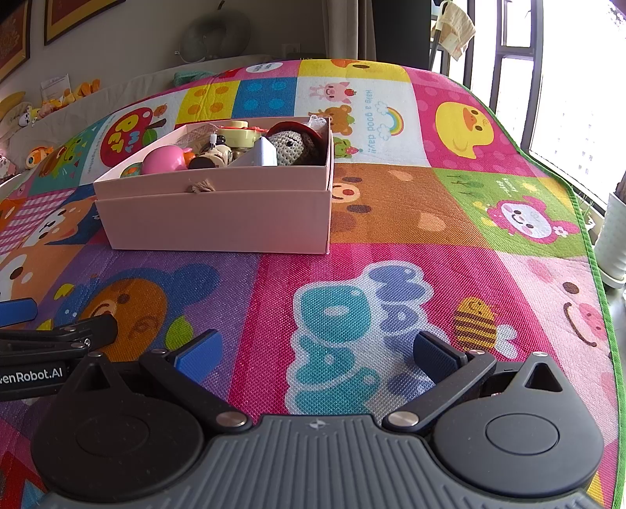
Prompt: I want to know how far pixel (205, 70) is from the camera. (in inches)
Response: Maybe 35.3 in.

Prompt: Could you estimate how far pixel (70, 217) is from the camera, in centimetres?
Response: Roughly 28.3 cm.

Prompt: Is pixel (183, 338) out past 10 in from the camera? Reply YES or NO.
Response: NO

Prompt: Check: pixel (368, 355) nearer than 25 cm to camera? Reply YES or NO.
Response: YES

